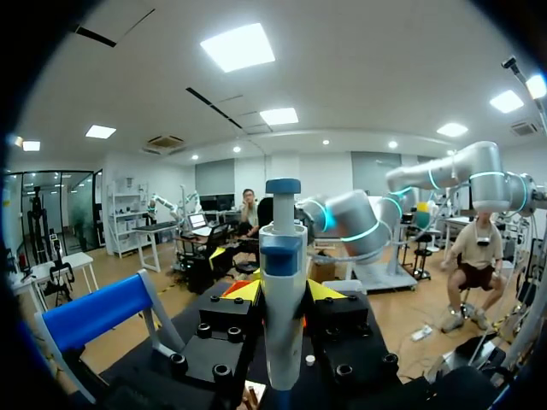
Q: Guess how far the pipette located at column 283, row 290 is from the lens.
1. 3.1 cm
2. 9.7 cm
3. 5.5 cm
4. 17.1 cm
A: 2.
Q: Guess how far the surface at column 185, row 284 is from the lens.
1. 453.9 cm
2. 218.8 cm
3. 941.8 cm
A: 2.
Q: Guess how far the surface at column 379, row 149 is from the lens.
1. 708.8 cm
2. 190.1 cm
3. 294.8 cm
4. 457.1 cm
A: 4.
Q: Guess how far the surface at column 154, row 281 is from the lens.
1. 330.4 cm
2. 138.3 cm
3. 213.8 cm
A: 3.
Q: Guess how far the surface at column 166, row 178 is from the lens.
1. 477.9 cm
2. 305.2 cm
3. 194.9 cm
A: 1.
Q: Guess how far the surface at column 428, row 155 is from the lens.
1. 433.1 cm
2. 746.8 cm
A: 1.
